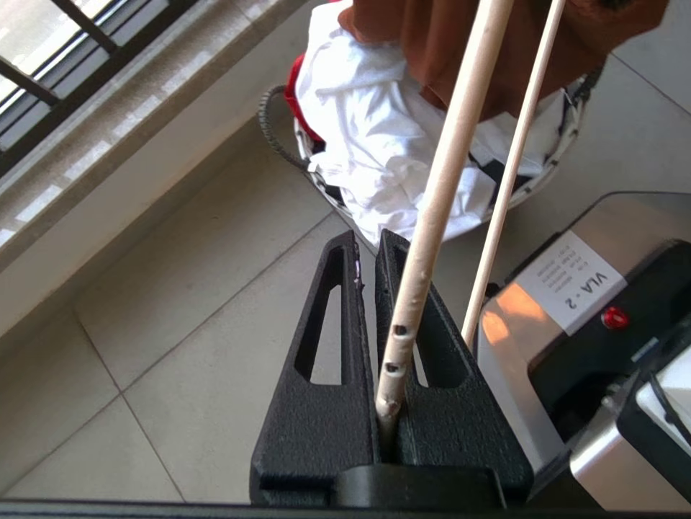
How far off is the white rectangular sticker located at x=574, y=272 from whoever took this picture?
24.6in
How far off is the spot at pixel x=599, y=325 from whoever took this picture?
23.4in
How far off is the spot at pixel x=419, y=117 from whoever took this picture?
23.2in
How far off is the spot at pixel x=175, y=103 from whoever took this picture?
33.3in
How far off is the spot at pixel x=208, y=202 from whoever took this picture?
43.0in
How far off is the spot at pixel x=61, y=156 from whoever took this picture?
33.3in
